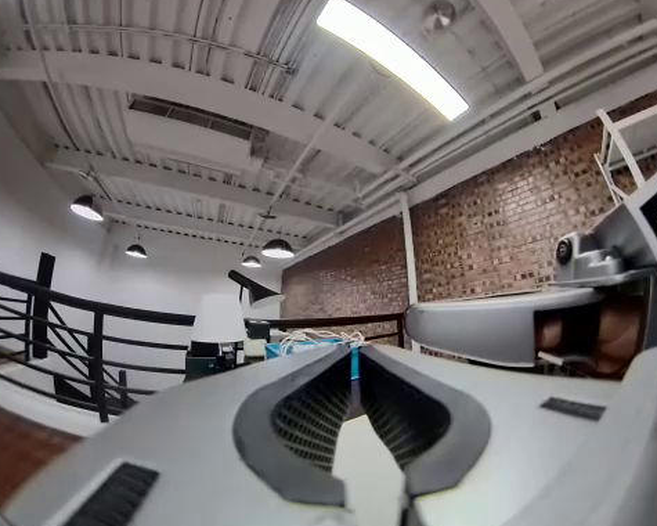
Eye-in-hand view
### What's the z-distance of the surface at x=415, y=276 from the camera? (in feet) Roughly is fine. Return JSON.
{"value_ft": 7}

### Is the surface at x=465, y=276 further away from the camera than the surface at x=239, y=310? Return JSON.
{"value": true}

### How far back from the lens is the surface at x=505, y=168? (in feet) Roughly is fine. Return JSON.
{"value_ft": 5}

